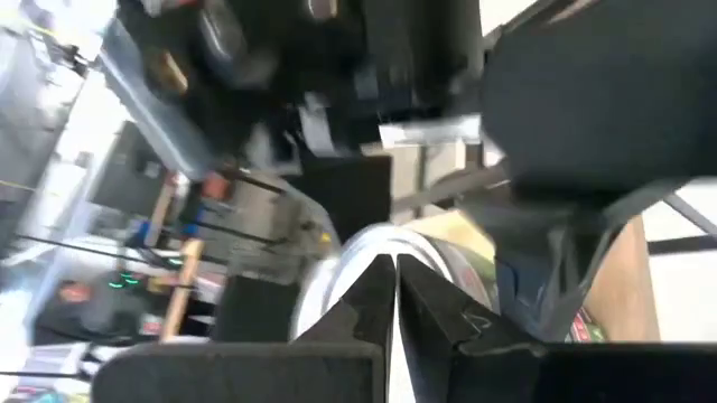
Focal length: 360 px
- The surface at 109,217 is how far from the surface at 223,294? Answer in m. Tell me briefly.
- 1.72 m
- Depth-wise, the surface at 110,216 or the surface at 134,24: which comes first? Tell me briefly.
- The closer one is the surface at 134,24.
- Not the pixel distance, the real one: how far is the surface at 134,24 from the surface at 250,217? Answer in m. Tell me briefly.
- Around 3.64 m.
